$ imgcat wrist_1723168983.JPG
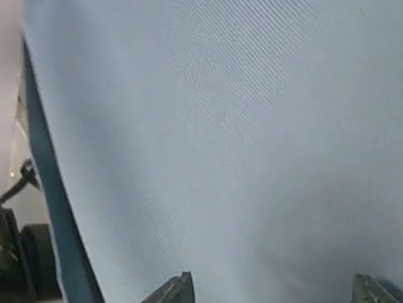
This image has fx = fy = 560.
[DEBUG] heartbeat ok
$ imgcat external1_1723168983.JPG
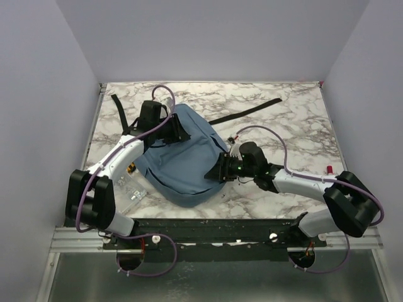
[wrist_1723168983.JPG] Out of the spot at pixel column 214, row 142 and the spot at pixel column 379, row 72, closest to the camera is the spot at pixel column 379, row 72.
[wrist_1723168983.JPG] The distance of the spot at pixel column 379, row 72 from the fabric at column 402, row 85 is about 0.007 m.
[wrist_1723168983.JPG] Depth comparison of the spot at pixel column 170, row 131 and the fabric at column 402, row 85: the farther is the spot at pixel column 170, row 131.
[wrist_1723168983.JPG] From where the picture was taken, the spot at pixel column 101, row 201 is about 0.236 m away.
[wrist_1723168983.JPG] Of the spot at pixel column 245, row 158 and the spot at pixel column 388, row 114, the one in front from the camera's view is the spot at pixel column 388, row 114.
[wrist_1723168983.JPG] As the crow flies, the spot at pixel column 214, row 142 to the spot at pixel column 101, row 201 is 0.076 m.
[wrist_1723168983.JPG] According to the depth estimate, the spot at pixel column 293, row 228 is 0.152 m from the camera.
